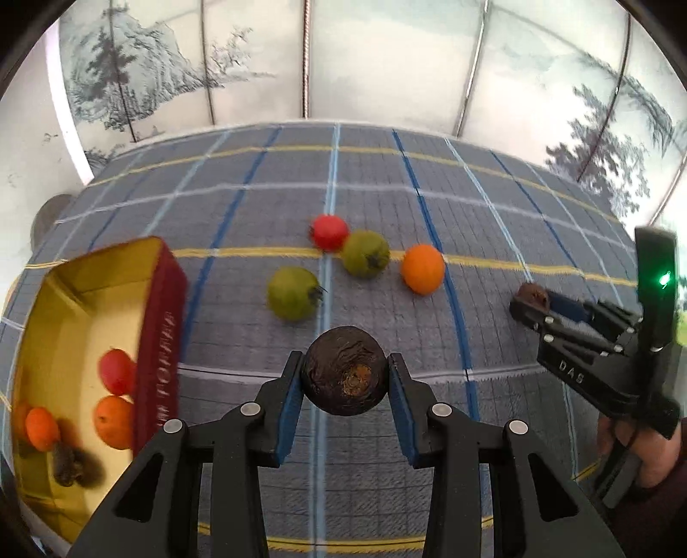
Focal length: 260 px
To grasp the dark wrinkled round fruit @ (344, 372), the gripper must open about 4 cm.
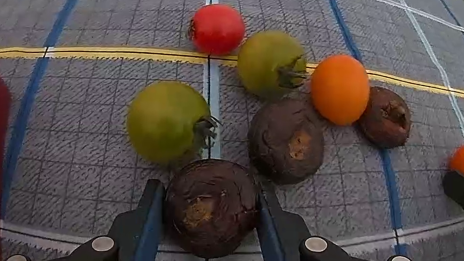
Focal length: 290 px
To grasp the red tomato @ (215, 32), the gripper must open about 3 cm.
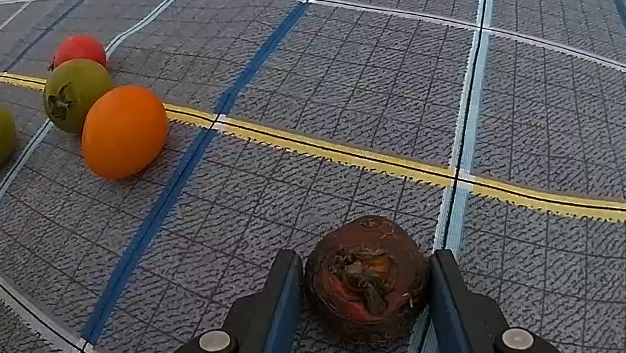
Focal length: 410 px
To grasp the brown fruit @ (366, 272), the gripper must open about 3 cm.
